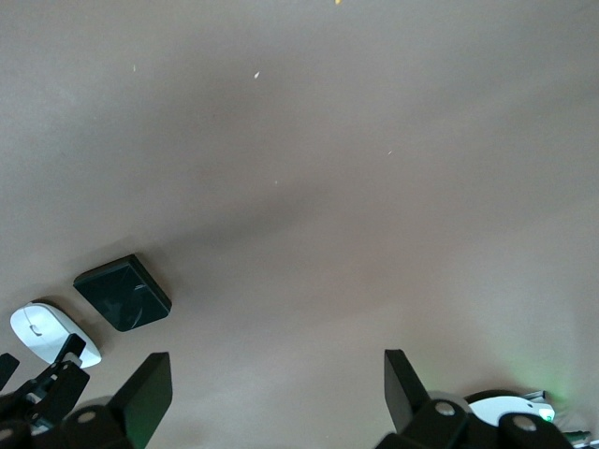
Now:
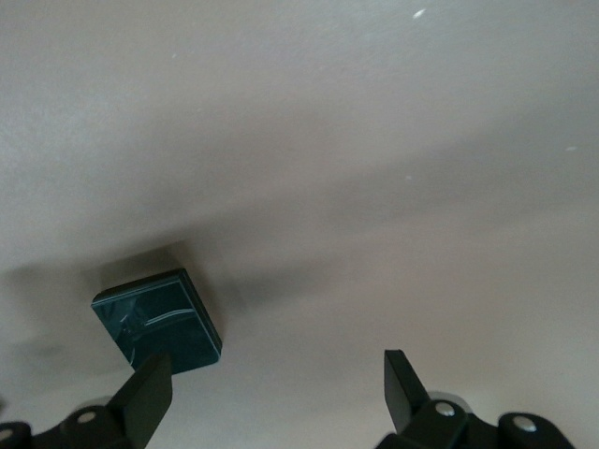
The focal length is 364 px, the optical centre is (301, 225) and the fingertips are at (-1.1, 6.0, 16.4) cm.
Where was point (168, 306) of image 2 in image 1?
[131, 283]
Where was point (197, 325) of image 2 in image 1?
[151, 295]
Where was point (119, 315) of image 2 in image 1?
[99, 291]
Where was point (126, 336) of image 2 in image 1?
[106, 304]
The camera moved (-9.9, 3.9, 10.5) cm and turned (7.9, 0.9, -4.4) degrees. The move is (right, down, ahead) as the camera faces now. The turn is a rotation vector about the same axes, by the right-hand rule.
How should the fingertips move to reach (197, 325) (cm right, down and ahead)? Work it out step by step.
Match in image 1: (151, 295)
Lens distortion: small
Corrected for the turn = (151, 295) rotated by (-7.9, -0.9, 4.4) degrees = (132, 337)
Shift in x = 132 − 197 = -65 px
Pixels from centre = 132 − 301 = -169 px
Depth = (focal length × move right − pixels from centre × move ahead) / shift = (364 × (-9.9) − (-169) × 10.5) / (-65) = (-3603.6 − (-1774.5)) / (-65) = -1829.1 / (-65) = 28.1 cm
Right of the camera = (x − centre x) × depth / focal length = (197 − 301) × 28.1 / 364 = -8.0 cm
Down from the camera = (y − centre y) × depth / focal length = (325 − 225) × 28.1 / 364 = 7.7 cm
From the fingertips = (right, down, depth) − fingertips = (-8.0, 7.7, 28.1) − (-1.1, 6.0, 16.4) = (-6.9, 1.7, 11.7) cm
Between the fingers? no
